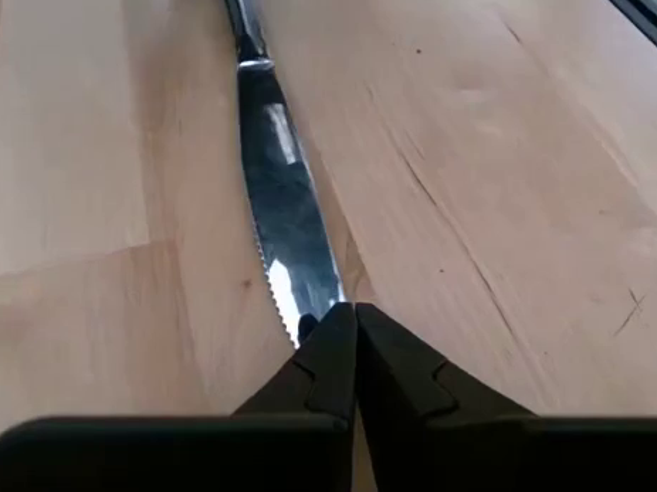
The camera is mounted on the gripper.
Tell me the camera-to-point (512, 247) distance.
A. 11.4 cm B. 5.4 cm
A
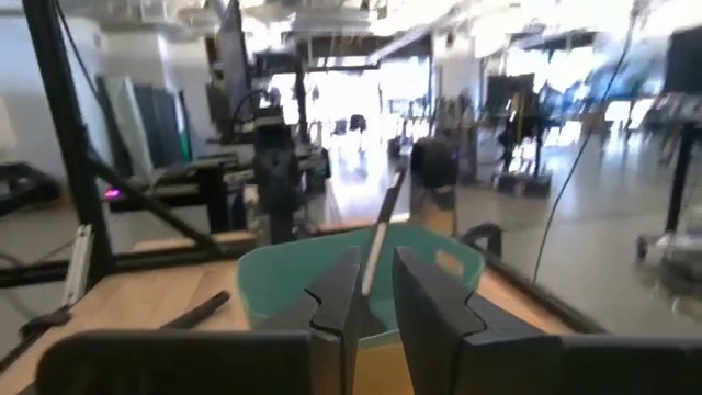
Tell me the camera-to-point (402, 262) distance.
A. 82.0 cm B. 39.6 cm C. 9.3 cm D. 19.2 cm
C
